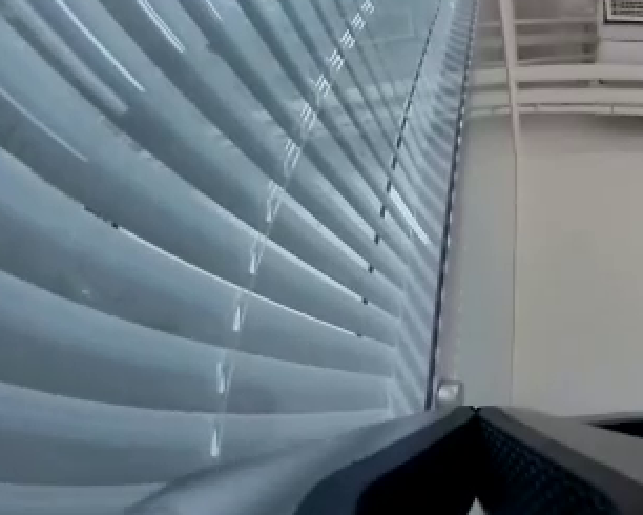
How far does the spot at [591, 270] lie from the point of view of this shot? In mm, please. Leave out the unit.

1163

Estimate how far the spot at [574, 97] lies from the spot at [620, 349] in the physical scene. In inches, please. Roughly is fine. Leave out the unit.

53

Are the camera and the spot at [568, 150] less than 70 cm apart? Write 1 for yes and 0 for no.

0

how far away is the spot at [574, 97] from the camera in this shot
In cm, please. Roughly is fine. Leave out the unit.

117

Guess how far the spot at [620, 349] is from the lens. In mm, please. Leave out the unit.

972

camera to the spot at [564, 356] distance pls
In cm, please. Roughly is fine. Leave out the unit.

111

